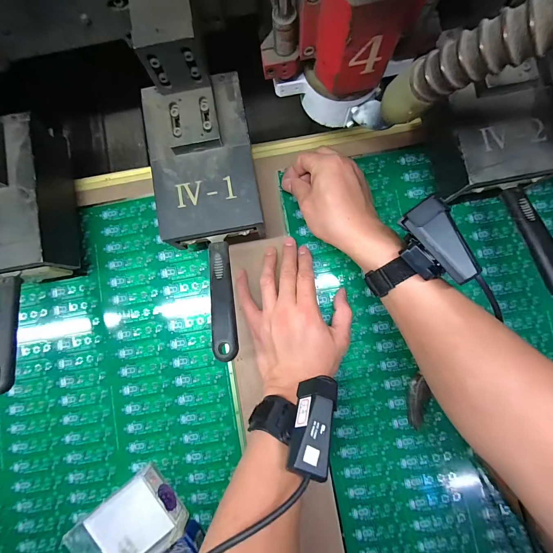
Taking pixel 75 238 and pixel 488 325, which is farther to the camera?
pixel 75 238

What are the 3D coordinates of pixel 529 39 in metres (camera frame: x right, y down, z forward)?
(0.140, -0.131, 0.158)

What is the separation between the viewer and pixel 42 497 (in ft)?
1.147

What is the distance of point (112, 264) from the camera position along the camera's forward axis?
370mm

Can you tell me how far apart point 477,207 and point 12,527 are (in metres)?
0.696

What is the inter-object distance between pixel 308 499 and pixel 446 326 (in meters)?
0.255

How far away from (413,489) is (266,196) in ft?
1.289

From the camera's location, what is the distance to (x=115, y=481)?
1.142 ft

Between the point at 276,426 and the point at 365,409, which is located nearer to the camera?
the point at 276,426

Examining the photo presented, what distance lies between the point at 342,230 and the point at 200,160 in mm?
161

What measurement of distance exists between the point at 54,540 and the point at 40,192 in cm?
41.0

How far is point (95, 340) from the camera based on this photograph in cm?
36.4

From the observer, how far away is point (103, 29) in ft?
0.914

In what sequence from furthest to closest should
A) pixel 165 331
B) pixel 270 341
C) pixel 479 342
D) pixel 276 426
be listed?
pixel 165 331 → pixel 270 341 → pixel 276 426 → pixel 479 342

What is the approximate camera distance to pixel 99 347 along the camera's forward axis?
364mm

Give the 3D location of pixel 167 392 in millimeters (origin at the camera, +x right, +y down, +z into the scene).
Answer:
(-134, 143, 353)

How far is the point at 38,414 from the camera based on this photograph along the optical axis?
358mm

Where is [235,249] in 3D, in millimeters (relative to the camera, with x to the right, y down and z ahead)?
(-54, -35, 377)

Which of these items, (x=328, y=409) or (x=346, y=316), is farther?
(x=346, y=316)

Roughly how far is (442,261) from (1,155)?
1.426ft

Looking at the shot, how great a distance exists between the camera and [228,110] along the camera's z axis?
0.977 feet

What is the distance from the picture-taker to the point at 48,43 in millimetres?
278

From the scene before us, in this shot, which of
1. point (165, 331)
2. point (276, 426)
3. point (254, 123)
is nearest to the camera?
point (276, 426)
